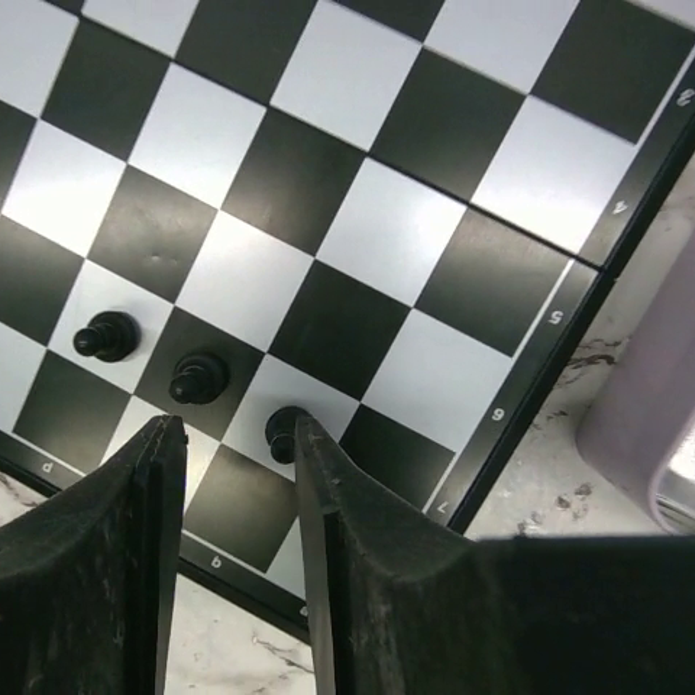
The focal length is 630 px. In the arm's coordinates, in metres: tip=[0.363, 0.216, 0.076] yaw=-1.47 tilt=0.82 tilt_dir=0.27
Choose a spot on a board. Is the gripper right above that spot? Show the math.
Board: at (348, 184)
Where the gripper would land: (267, 403)
Error right in the image ≈ 0.025 m
Error up in the image ≈ 0.064 m
Image right, in the arm's axes = (cos(yaw), sin(yaw)) = (cos(-1.47), sin(-1.47)) = (0.101, -0.995)
Image up, in the arm's axes = (-sin(yaw), cos(yaw)) = (0.995, 0.101)
Move = error right * image right + error up * image up = 0.025 * (0.101, -0.995) + 0.064 * (0.995, 0.101) = (0.066, -0.018) m
Target = tip + move = (0.363, 0.216) + (0.066, -0.018) = (0.429, 0.198) m
Length of the move = sqrt(0.066^2 + (-0.018)^2) = 0.068 m
Lined up (within 0.02 m)? 0.068 >= 0.02, so no
